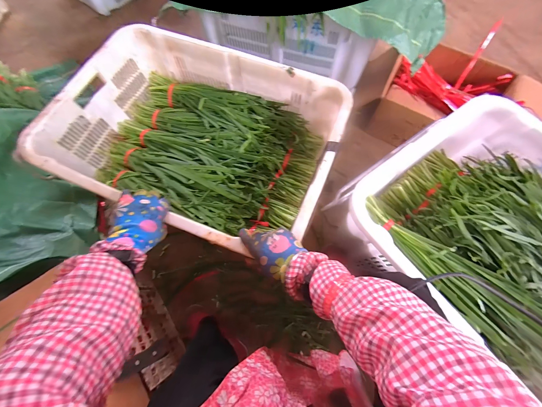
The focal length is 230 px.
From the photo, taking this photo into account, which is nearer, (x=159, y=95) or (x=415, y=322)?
(x=415, y=322)

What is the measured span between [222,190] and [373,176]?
0.357m

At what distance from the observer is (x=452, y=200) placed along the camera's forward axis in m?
0.540

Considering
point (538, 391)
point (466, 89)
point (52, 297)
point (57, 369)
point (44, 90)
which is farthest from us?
point (44, 90)

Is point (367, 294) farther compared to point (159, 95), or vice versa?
point (159, 95)

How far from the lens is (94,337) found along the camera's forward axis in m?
0.235

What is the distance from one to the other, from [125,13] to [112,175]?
0.888 m

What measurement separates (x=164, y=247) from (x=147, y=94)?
504 mm

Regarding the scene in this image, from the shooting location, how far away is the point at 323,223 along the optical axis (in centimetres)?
79.1

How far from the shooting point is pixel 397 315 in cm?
24.3

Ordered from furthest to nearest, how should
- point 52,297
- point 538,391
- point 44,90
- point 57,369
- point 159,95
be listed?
point 44,90 > point 159,95 > point 538,391 > point 52,297 > point 57,369

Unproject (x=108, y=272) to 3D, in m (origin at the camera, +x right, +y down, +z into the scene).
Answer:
(-0.200, 0.085, 0.284)

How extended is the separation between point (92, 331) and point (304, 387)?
1.777ft

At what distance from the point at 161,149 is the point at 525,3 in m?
1.901

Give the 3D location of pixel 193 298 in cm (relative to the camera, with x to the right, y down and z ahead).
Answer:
(-23.8, 28.9, 70.4)

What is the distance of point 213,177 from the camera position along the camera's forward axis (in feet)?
1.959

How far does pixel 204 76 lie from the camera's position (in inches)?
27.64

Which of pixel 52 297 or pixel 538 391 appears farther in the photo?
pixel 538 391

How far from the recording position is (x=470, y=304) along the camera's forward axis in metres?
0.452

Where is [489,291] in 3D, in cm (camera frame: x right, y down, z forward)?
(44.0, 17.6, 46.5)

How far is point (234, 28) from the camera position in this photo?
78.7 centimetres

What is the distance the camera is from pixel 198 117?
26.44 inches

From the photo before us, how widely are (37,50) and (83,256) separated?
1368 mm
